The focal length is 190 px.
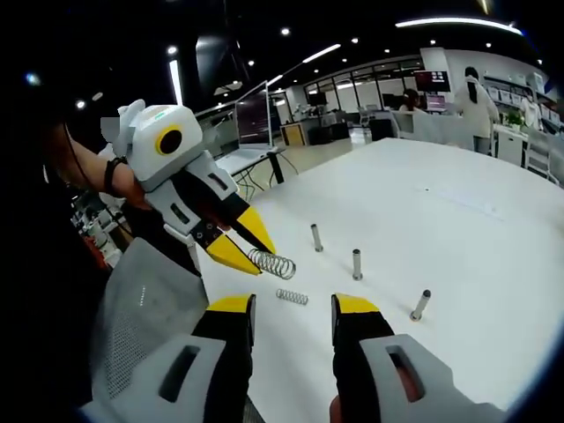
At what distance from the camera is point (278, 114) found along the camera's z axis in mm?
5355

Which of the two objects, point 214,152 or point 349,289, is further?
point 214,152

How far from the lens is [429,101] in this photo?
204.9 centimetres

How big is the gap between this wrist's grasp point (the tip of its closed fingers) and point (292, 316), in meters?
0.145

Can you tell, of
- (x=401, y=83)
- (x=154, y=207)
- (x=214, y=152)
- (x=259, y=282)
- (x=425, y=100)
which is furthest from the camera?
(x=214, y=152)

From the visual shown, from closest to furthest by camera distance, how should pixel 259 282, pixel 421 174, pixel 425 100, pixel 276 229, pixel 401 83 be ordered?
pixel 259 282, pixel 276 229, pixel 421 174, pixel 425 100, pixel 401 83

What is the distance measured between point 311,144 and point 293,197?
467.7 cm

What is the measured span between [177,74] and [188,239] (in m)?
4.353

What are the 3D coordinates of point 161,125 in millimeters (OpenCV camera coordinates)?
(-98, -69, 107)

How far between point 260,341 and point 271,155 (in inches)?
21.09

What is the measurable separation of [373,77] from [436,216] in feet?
19.744

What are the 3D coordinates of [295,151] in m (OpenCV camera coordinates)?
(0.169, -1.699, 4.724)

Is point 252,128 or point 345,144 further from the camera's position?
point 345,144

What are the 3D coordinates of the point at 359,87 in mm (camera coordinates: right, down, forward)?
(2172, -3929, 4454)

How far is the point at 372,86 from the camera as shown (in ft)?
13.893

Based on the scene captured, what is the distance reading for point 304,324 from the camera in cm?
22.7

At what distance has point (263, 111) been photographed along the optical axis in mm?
558

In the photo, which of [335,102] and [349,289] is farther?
[335,102]

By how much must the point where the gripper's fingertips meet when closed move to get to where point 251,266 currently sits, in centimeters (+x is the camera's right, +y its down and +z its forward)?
(-3.5, -2.0, 2.2)

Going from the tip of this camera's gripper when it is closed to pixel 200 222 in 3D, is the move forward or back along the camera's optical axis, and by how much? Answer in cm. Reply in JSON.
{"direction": "forward", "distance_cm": 2.2}

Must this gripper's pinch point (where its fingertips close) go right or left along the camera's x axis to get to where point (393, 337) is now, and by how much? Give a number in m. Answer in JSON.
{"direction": "right", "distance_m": 0.039}

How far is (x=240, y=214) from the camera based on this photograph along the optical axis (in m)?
0.161

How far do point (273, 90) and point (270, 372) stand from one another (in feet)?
21.503

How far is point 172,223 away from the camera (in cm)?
13.9

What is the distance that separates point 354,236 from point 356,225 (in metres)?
0.039

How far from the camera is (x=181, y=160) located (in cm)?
14.7

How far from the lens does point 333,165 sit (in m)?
0.765
